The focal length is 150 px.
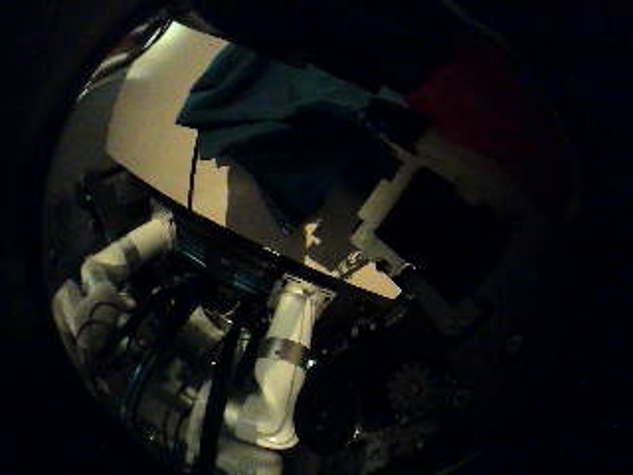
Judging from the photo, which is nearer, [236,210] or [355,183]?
[355,183]

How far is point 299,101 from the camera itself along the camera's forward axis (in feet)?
0.36

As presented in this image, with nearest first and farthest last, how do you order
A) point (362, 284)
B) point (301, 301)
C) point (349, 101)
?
point (349, 101) → point (362, 284) → point (301, 301)

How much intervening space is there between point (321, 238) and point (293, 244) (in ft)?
0.15

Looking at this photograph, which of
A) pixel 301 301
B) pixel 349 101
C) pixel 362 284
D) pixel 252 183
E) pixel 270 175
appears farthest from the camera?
pixel 301 301

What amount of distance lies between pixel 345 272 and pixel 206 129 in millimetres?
301

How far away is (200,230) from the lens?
32.9 centimetres

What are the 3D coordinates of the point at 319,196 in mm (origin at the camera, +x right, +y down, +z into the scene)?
(4, -36, 148)

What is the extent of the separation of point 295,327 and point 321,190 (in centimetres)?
27.8

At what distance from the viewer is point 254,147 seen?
0.516 feet

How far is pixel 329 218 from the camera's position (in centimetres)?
21.7

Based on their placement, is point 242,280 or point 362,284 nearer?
point 362,284

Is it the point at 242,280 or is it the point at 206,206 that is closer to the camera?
the point at 206,206

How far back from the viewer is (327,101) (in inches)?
4.18

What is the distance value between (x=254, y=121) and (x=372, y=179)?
161 millimetres

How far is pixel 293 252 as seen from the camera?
9.84 inches

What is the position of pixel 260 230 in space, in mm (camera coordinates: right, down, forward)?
(-93, -5, 242)

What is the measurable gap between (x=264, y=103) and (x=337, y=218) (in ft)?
0.57

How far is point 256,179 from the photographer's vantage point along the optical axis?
18.0 centimetres

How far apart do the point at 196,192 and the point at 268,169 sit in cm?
17.8

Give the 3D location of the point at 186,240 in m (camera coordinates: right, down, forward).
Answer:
(-0.369, 0.020, 0.344)

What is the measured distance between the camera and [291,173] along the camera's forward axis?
155mm

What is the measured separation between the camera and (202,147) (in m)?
0.15
